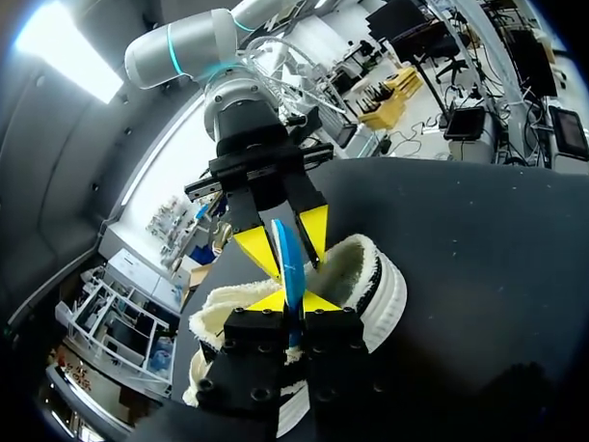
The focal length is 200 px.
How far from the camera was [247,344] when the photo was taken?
69 millimetres

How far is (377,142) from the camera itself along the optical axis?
168.0cm

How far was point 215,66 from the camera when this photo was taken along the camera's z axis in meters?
0.21

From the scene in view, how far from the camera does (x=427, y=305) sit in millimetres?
112

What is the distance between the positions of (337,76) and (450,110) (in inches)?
51.84

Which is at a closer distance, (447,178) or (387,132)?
(447,178)

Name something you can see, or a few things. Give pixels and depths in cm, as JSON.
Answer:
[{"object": "thin blue insole", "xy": [288, 253], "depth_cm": 9.3}]

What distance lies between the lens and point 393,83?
1785 millimetres

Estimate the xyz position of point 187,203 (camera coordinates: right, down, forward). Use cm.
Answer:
(-248.6, -40.5, 427.2)

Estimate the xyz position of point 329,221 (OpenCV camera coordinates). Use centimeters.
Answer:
(4.7, 0.1, 27.7)

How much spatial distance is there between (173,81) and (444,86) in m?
4.77

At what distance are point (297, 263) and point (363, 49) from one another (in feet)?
22.07

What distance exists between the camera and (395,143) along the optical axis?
1595 millimetres

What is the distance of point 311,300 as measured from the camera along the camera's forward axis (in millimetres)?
97

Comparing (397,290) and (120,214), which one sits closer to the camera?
(397,290)

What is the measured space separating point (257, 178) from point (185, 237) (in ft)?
15.06

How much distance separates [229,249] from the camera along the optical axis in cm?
58.3

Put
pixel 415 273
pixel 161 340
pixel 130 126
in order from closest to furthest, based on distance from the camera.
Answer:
1. pixel 415 273
2. pixel 161 340
3. pixel 130 126
